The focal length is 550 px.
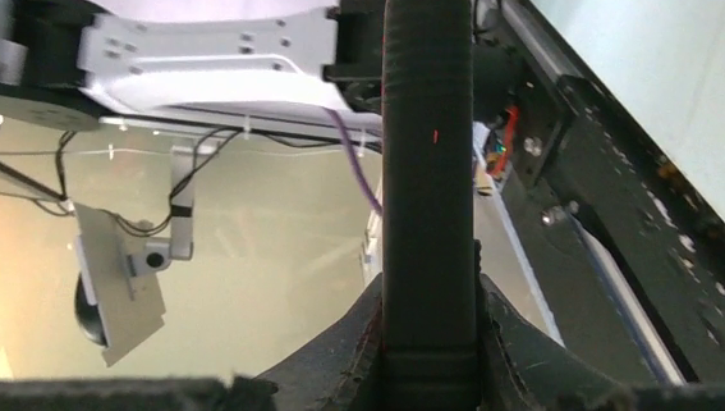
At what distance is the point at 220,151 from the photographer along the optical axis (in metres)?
0.842

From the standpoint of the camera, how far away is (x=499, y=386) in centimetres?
7.8

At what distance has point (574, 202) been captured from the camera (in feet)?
1.141

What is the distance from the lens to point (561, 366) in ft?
0.262

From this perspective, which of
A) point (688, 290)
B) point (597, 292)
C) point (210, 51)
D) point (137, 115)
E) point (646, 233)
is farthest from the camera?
point (137, 115)

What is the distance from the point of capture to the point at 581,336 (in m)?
0.325

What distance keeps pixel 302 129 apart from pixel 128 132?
0.234 meters

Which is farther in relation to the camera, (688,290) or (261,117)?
(261,117)

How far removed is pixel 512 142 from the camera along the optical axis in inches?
17.01

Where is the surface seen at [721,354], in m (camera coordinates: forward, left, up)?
(0.224, -0.160, -0.066)

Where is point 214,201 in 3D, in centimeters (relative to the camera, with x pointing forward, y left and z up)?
(91.0, 23.0, 0.5)

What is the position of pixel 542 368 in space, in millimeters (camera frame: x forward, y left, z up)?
(80, -27, -25)

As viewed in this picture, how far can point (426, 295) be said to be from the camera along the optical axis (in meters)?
0.097

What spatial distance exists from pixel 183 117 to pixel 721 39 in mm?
666

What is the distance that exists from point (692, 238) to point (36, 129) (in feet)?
2.628

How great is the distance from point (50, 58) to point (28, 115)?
0.061 metres

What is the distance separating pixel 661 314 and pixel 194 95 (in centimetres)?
36.1

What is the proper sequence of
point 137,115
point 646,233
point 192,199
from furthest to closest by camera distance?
point 192,199 → point 137,115 → point 646,233

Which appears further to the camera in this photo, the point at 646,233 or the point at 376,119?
the point at 376,119

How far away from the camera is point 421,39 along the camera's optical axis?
104mm

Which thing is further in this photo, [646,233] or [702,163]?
[646,233]

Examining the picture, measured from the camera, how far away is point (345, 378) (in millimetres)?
82

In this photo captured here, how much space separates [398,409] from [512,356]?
0.023 m
